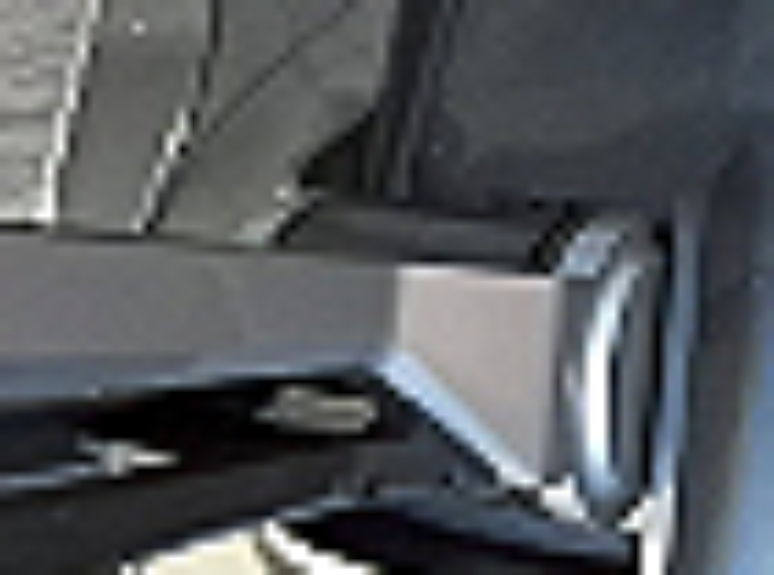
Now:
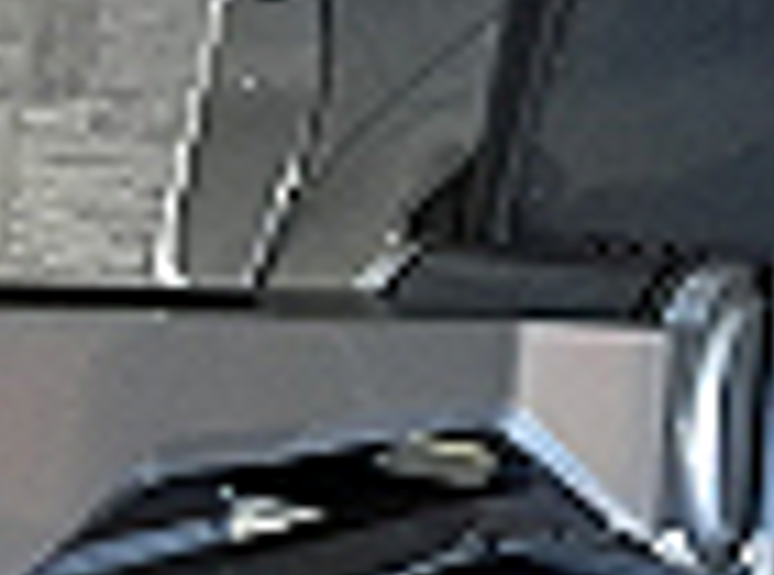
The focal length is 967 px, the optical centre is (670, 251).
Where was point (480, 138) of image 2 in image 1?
[380, 93]
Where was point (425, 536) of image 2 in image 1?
[296, 481]
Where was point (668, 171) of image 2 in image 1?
[572, 128]
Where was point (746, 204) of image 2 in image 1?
[649, 162]
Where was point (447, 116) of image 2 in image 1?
[345, 70]
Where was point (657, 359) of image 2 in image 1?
[546, 306]
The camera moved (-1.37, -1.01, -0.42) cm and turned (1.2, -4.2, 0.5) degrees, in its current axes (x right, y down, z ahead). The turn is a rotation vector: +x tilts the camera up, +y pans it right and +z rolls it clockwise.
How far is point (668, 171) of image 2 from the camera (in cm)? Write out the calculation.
In image 1: (572, 128)
Lens distortion: small
With the camera's turn undone = (572, 128) rotated by (-1.2, 4.2, -0.5) degrees = (642, 150)
Shift in x = 642 - 668 = -26 px
Pixels from centre = 642 - 670 = -28 px
Depth = (focal length * move right - pixels from centre * move ahead) / shift = (967 * (-1.37) - (-28) * (-0.42)) / (-26) = (-1324.79 - 11.76) / (-26) = -1336.55 / (-26) = 51.4 cm
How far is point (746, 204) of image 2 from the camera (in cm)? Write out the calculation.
In image 1: (649, 162)
Lens distortion: small
With the camera's turn undone = (649, 162) rotated by (-1.2, 4.2, -0.5) degrees = (719, 182)
Shift in x = 719 - 746 = -27 px
Pixels from centre = 719 - 670 = 49 px
Depth = (focal length * move right - pixels from centre * move ahead) / shift = (967 * (-1.37) - 49 * (-0.42)) / (-27) = (-1324.79 - (-20.58)) / (-27) = -1304.21 / (-27) = 48.3 cm
